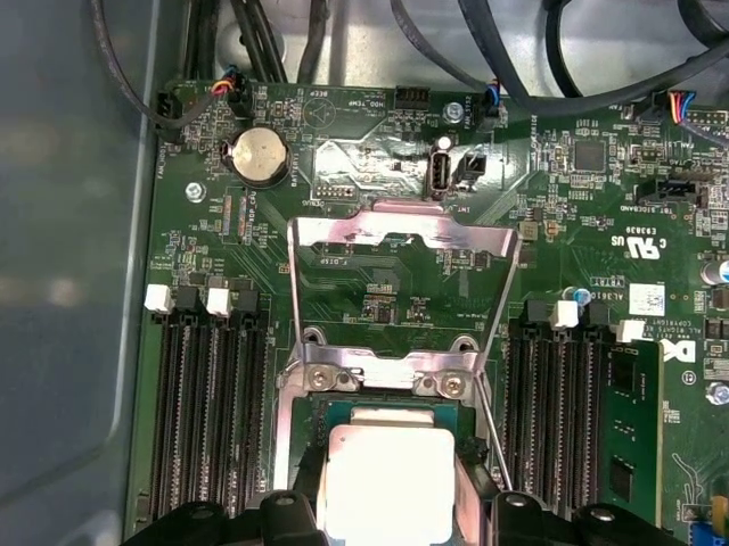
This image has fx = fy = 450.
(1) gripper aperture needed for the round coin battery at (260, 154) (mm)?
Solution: 21 millimeters
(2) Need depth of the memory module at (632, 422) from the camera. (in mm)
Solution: 141 millimeters
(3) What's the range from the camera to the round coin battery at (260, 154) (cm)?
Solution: 16.3 centimeters
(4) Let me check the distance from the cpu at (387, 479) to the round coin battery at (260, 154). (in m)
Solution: 0.122 meters
